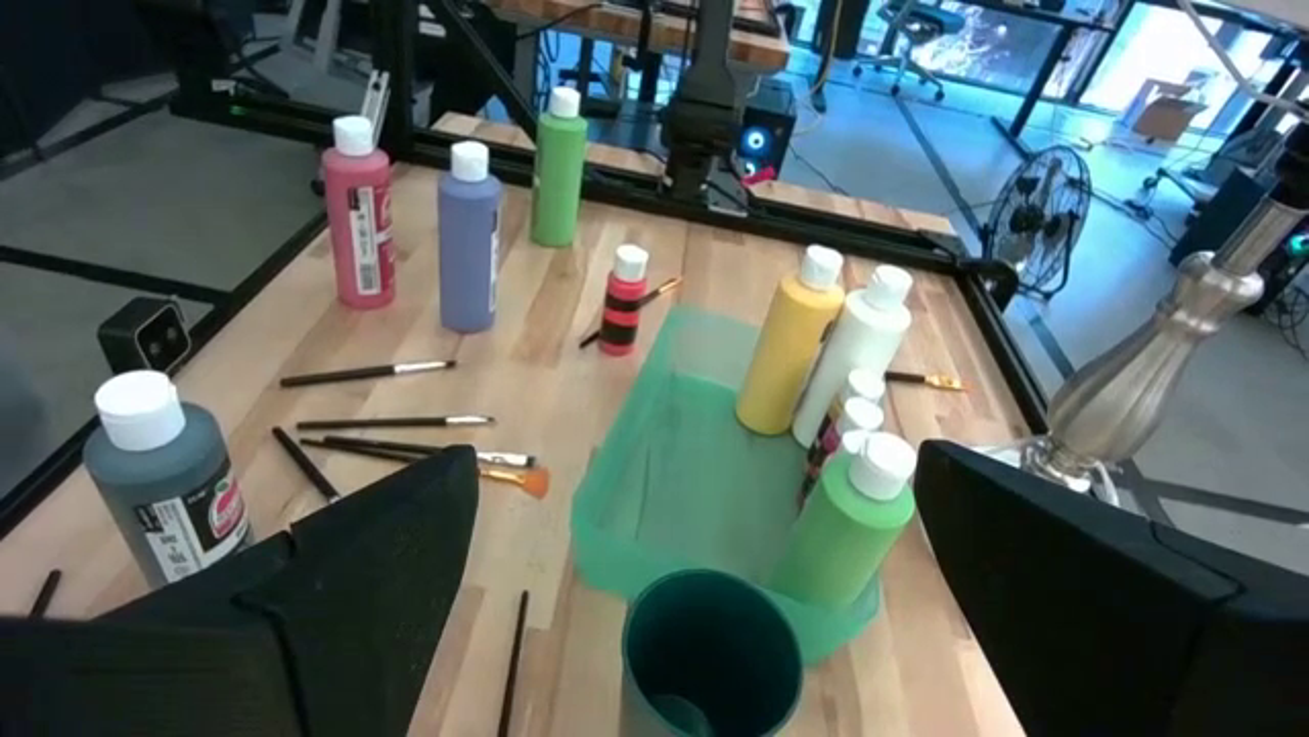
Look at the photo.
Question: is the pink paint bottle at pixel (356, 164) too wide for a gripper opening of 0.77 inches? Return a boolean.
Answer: True

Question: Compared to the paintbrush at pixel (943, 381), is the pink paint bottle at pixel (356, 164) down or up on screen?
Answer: Up

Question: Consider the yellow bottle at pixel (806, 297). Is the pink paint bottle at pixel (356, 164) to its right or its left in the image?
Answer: Left

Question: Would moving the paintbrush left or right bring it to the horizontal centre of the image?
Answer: Left

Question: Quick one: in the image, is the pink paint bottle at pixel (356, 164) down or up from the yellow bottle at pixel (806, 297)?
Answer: Up

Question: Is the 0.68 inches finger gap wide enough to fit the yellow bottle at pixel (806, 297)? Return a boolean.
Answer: False

